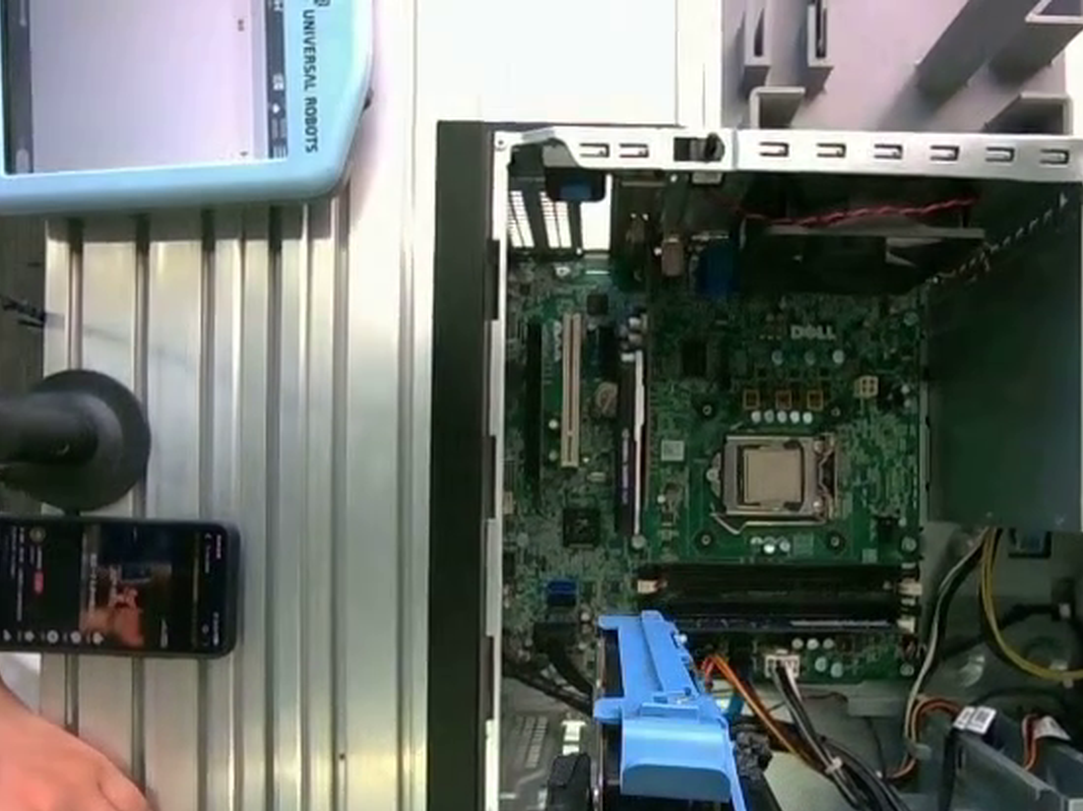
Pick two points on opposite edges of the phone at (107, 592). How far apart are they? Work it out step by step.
True span ≈ 7.8 cm
Edge pixels: (106, 652), (110, 519)
Apparent span = √((110 - 106)² + (652 - 519)²) = 133 px
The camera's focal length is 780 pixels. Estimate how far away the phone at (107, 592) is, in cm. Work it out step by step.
Depth = focal length × true span / apparent span = 780 × 7.8 / 133 = 45.7 cm
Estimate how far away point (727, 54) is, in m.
0.465
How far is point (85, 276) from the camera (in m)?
0.462
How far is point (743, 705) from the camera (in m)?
0.409
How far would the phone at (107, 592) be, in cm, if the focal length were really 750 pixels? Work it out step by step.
Depth = focal length × true span / apparent span = 750 × 7.8 / 133 = 44.0 cm
